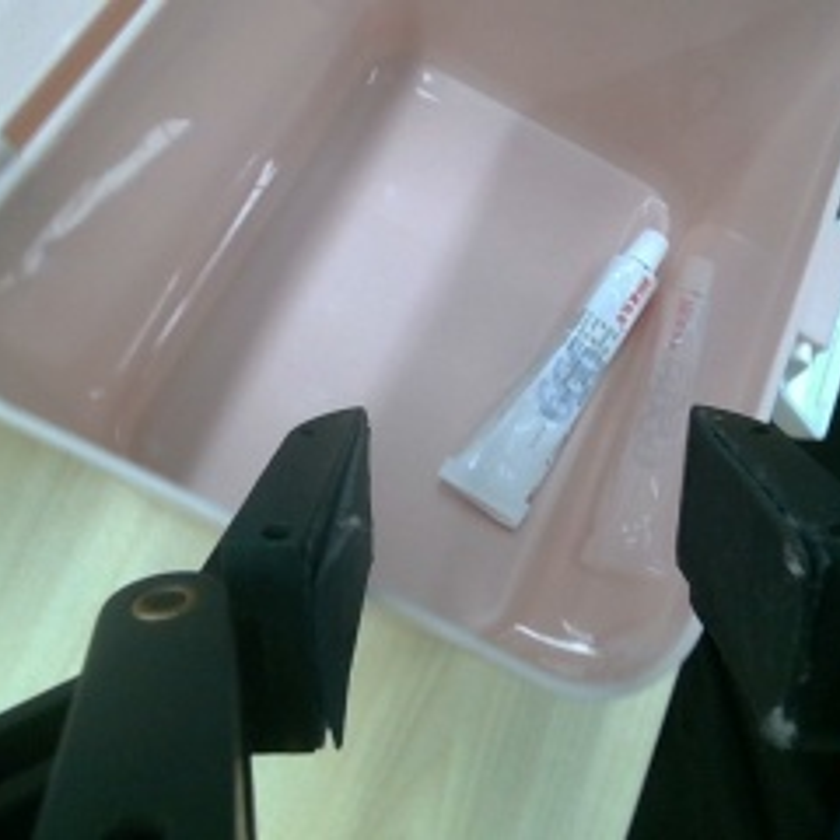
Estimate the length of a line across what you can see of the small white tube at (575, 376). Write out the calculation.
True size ≈ 11.2 cm
Edge pixels: (473, 502), (657, 277)
Apparent size = √((657 − 473)² + (502 − 277)²) = 291 px
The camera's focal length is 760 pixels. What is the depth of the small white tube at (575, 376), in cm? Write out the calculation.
Depth = focal length × true size ÷ apparent size = 760 × 11.2 ÷ 291 = 29.3 cm
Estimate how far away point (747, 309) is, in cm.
20.8
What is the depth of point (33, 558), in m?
0.24
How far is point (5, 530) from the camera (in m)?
0.24
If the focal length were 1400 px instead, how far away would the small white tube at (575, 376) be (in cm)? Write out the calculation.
Depth = focal length × true size ÷ apparent size = 1400 × 11.2 ÷ 291 = 53.9 cm
